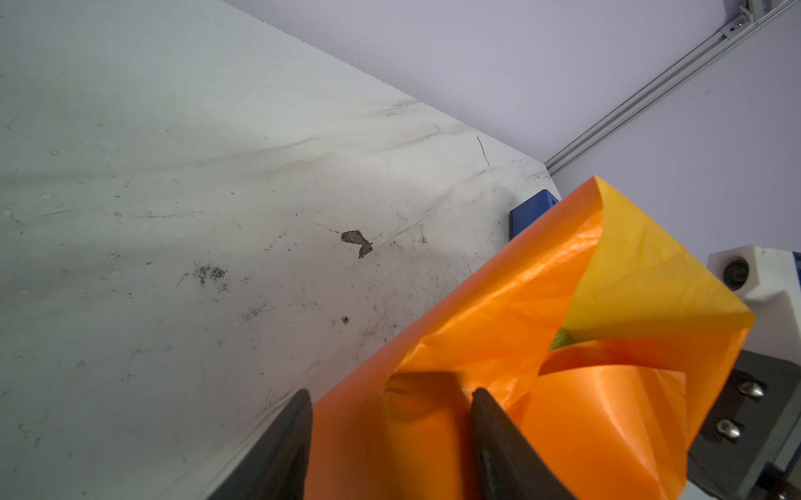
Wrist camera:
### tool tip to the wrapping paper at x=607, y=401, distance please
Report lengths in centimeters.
About 8.5 cm

